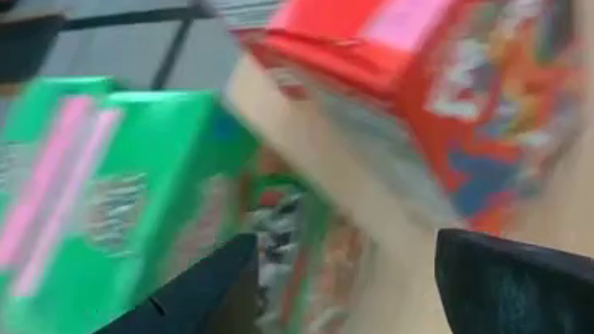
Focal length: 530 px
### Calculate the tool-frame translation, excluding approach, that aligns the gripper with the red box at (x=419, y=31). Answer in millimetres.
right by 16 mm, up by 43 mm

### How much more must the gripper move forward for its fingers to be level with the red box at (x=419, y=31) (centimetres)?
2.1 cm

